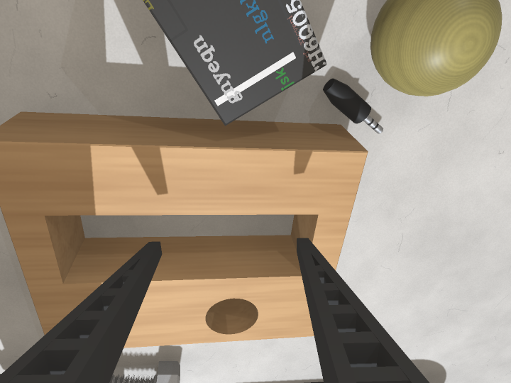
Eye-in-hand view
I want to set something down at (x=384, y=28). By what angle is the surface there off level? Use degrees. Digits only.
81
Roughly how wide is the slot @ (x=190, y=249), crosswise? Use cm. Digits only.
4
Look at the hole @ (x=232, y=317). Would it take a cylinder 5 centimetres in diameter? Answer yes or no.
No
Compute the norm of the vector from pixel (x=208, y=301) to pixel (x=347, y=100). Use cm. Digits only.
11
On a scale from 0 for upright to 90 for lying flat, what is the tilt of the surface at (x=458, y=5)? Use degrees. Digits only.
54
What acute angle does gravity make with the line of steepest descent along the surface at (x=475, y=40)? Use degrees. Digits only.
81
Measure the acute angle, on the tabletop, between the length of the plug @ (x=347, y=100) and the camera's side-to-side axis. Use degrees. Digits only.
39
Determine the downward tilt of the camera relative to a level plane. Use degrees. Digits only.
58
